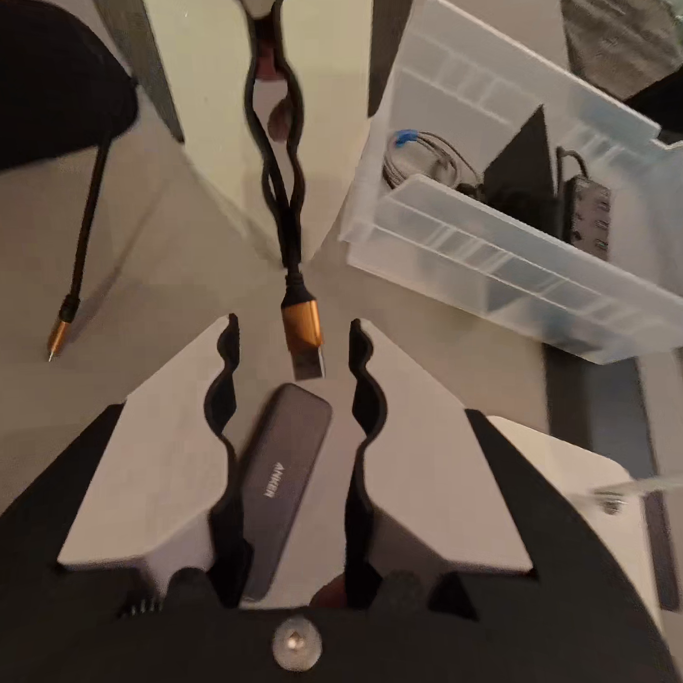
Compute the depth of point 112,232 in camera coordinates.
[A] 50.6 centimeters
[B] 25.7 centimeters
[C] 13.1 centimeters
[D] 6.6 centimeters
[B]
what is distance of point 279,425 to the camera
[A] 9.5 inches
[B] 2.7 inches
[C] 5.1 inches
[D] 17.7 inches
[A]
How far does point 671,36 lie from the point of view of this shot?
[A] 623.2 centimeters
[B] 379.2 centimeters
[B]
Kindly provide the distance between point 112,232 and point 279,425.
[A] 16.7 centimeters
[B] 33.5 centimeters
[A]
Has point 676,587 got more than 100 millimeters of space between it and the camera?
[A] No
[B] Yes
[B]
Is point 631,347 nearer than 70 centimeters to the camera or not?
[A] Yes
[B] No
[A]
